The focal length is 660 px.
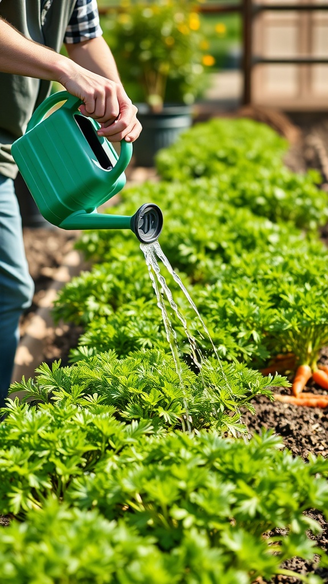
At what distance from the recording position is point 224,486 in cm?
154

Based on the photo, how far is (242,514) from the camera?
153 cm

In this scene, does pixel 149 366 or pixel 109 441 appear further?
pixel 149 366

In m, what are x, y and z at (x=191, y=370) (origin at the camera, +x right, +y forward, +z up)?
(0.10, 2.33, -0.28)

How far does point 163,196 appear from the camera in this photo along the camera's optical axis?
4191mm

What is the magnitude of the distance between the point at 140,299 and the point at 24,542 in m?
1.47

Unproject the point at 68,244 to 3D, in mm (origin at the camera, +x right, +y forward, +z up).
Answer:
(-729, 5074, 363)

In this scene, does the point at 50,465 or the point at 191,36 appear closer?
the point at 50,465

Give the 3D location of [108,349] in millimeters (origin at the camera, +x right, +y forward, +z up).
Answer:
(-207, 2477, -213)

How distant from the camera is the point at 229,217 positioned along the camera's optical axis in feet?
12.3

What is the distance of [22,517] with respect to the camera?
1.79 meters

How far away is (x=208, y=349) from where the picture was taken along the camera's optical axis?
2.47 metres

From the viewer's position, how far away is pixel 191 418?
2.04 m

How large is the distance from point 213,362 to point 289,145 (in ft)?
15.2

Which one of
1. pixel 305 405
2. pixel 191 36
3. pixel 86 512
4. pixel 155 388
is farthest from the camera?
pixel 191 36

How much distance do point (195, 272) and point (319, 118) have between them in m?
6.53

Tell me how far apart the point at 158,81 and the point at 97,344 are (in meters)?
5.88

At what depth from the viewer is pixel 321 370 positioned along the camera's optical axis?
2850 millimetres

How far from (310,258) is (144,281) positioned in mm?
776

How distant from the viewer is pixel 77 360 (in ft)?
7.82

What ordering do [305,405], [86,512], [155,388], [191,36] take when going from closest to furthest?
[86,512] → [155,388] → [305,405] → [191,36]

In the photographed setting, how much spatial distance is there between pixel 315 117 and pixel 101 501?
8.49 meters

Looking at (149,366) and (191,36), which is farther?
(191,36)
